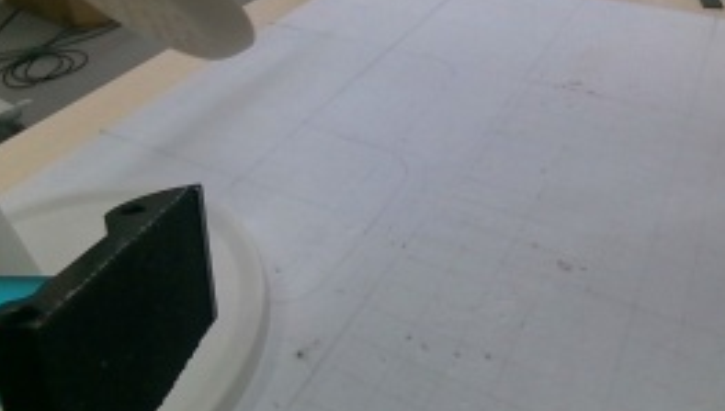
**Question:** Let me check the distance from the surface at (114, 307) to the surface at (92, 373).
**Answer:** 0.7 cm.

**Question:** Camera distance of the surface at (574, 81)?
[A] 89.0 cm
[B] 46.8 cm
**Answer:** [B]

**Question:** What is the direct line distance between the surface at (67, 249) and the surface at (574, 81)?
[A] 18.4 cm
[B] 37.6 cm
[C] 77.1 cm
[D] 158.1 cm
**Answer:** [B]

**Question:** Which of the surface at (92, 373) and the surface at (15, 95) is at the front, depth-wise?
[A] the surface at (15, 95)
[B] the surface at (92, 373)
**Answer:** [B]

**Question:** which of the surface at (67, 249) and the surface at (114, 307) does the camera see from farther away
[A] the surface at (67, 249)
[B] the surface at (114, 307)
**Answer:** [A]

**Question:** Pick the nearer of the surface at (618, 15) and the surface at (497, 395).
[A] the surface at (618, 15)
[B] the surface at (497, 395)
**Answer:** [B]

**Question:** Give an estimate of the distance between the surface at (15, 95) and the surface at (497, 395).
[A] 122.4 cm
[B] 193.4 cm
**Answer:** [B]

